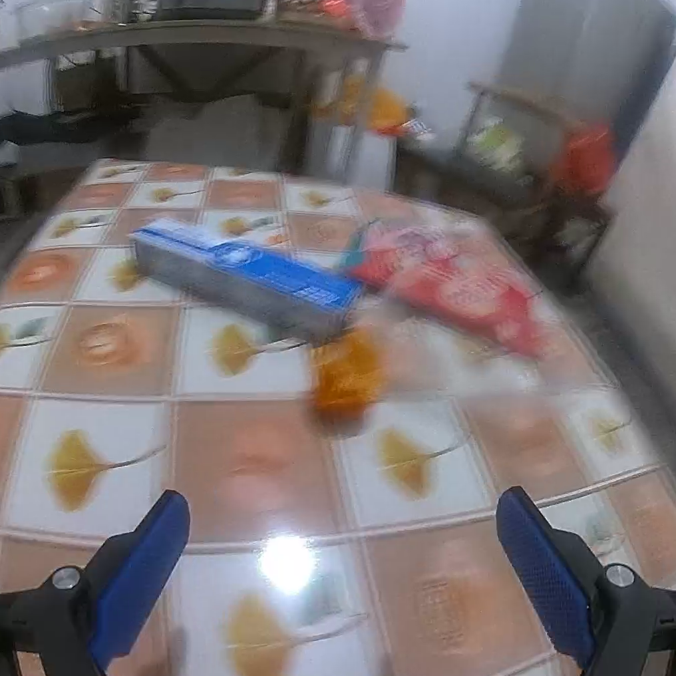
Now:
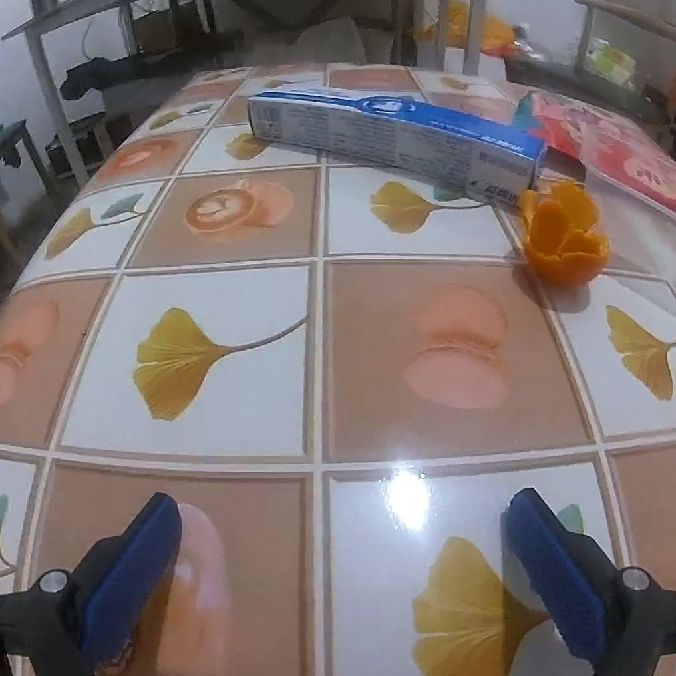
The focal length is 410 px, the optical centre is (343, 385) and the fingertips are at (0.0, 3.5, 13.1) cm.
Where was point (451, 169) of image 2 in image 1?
[278, 313]
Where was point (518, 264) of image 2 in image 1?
[314, 399]
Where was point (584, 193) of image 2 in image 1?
[376, 338]
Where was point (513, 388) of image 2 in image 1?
[294, 495]
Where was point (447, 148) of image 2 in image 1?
[273, 298]
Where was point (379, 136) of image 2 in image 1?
[224, 284]
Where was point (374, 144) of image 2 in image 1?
[221, 290]
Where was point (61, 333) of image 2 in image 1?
out of view
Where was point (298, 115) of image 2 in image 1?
[166, 258]
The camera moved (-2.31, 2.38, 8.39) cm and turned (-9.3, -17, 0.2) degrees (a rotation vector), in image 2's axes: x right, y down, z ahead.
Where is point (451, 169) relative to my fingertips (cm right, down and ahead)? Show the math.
Match in image 1: (278, 313)
Lens distortion: too large to triangulate
Depth ≈ 21.1 cm
Right of the camera ≈ 6.3 cm
Down from the camera ≈ -12.7 cm
Offset = (right, down, depth) - fingertips = (6.3, -12.7, 21.1) - (0.0, 3.5, 13.1) = (6.3, -16.2, 8.0) cm
If I closed now, would that point be between the fingertips? no
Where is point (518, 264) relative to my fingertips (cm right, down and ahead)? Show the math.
Match in image 1: (314, 399)
Lens distortion: too large to triangulate
Depth ≈ 17.8 cm
Right of the camera ≈ 8.4 cm
Down from the camera ≈ -5.8 cm
Offset = (right, down, depth) - fingertips = (8.4, -5.8, 17.8) - (0.0, 3.5, 13.1) = (8.4, -9.3, 4.7) cm
If I closed now, would that point be between the fingertips? no
